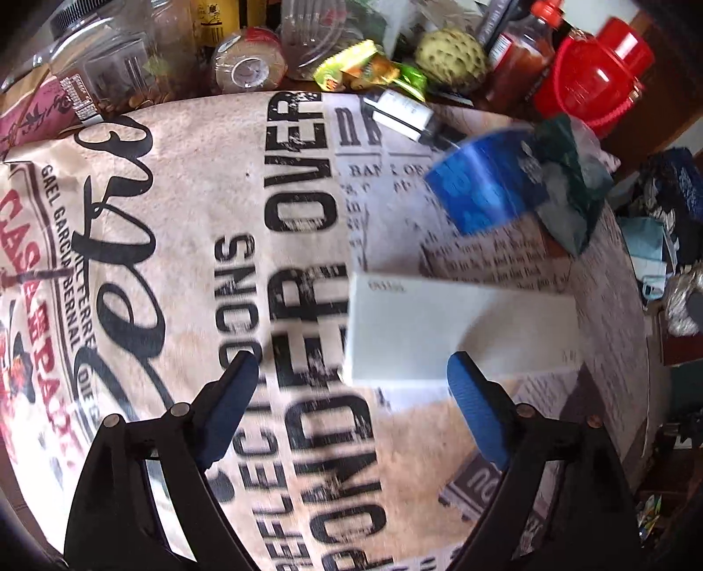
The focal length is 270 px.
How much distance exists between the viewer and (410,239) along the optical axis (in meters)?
0.143

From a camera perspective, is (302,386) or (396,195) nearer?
(302,386)

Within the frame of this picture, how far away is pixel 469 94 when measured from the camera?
0.637ft

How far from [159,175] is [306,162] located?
0.321 ft

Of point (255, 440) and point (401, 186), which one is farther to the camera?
point (401, 186)

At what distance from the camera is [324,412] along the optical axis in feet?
0.367

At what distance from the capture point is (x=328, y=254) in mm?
132

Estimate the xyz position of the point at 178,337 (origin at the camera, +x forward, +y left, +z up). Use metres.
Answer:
(0.108, 0.082, -0.027)

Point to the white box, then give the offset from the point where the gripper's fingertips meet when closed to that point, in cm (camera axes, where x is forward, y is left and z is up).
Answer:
[457, 330], offset (-1.1, -5.0, 1.2)

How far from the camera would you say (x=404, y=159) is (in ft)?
0.522

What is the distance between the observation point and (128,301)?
109 mm

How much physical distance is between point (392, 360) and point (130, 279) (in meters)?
0.143

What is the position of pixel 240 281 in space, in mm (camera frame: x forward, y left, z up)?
(122, 53, 0)

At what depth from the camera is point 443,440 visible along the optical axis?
0.115m

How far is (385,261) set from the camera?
138mm

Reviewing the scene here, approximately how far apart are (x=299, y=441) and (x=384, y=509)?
6.0 centimetres

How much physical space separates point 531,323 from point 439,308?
6.0cm
